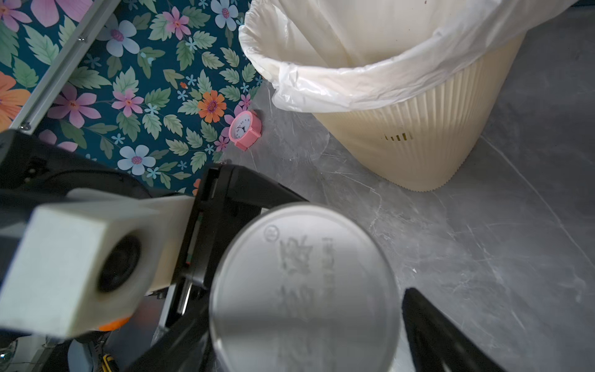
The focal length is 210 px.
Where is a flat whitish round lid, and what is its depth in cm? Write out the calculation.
Location: (303, 290)
Edge pixels: (211, 287), (397, 287)
Size in the image = 397 - 211 = 186 px
Actual size: about 6.8 cm
Depth = focal length * actual size / size in the image = 210 * 6.8 / 186 = 7.7 cm
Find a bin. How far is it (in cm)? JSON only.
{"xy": [418, 154], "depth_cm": 22.7}
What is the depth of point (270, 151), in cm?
60.6
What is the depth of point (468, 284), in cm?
29.5
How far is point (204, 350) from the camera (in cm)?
8.9
